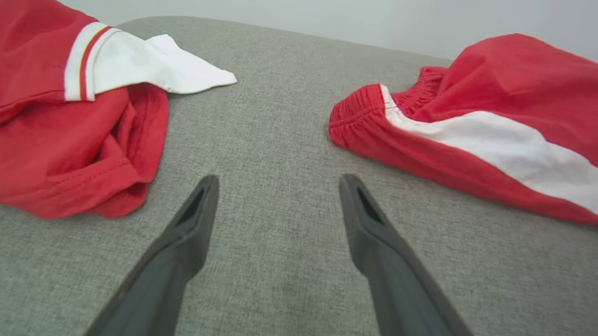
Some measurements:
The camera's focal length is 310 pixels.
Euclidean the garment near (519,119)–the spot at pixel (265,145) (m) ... 0.160
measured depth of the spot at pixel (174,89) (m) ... 0.225
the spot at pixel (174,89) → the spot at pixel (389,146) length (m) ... 0.163
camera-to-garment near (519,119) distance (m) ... 0.195
